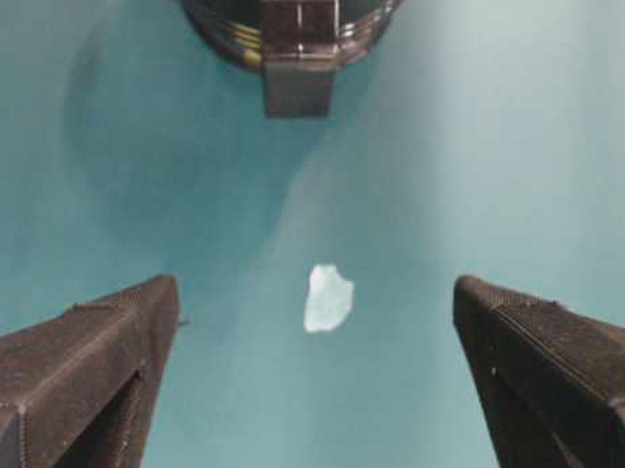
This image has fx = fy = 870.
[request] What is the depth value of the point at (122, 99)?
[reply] around 24.1cm
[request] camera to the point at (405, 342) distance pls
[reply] around 22.7cm
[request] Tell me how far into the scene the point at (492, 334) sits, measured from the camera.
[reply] around 14.0cm
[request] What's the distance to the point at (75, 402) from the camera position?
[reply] around 10.8cm
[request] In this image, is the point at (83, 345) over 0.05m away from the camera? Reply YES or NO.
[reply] YES
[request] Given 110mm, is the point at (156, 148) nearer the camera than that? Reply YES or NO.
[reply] NO
